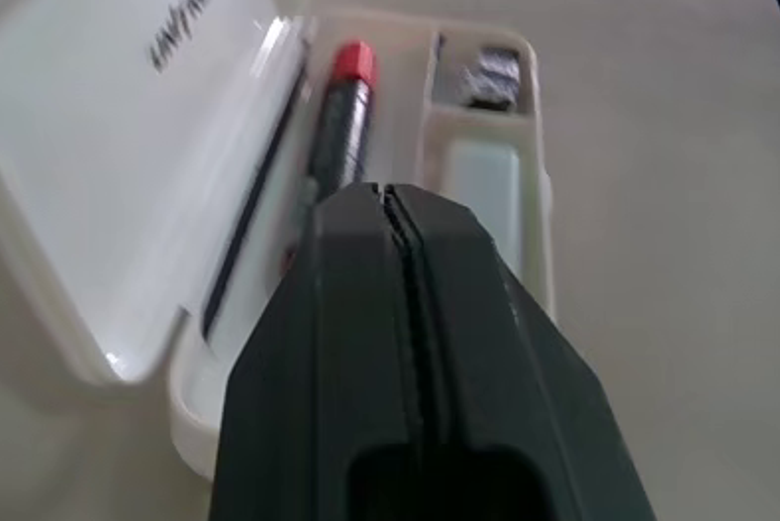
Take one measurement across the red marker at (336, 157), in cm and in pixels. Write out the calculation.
True size ≈ 1.7 cm
Endpoints: (309, 151), (363, 164)
Size in the image = √((363 - 309)² + (164 - 151)²) = 56 px
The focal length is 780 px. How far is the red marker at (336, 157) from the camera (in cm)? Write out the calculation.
Depth = focal length · true size / size in the image = 780 · 1.7 / 56 = 23.7 cm
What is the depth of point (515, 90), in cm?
28.6
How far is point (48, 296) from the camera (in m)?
0.141
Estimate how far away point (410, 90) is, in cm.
28.4
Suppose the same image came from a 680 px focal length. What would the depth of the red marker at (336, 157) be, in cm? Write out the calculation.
Depth = focal length · true size / size in the image = 680 · 1.7 / 56 = 20.6 cm
